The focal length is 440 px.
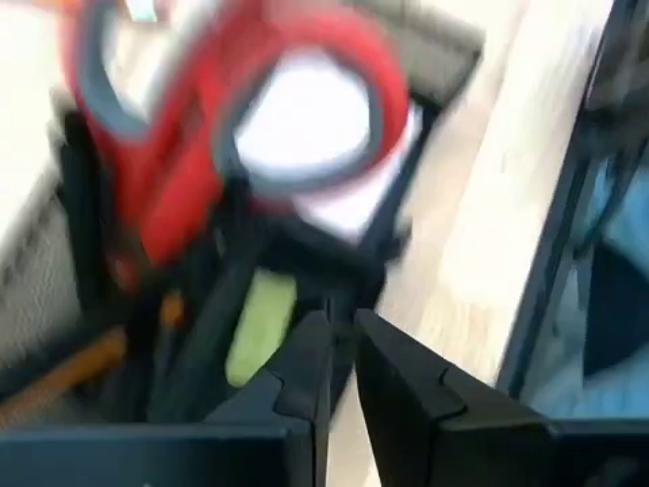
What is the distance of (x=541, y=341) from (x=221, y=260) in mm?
183

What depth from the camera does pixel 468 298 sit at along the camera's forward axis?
22.3 cm

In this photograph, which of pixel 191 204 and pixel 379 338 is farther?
pixel 191 204

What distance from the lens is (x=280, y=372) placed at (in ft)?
0.24

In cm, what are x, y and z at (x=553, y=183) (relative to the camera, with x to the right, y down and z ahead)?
(12.0, -3.2, 23.8)

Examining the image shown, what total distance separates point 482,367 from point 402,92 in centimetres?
17.1

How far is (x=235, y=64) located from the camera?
8.9 centimetres

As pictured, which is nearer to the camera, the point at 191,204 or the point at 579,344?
the point at 191,204

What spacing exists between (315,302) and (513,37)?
182 mm

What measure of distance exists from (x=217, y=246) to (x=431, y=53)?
0.609 ft

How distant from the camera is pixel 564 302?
231mm

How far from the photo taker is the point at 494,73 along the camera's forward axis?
9.55 inches

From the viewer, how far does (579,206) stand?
238 millimetres

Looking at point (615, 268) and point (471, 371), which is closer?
point (471, 371)

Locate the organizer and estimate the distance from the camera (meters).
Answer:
[23,272], 0.197 meters

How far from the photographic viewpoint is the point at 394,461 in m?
0.08

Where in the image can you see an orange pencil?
[23, 398]

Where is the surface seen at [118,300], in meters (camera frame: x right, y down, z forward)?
(-0.069, 0.019, 0.141)

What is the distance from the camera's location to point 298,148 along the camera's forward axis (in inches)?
8.47
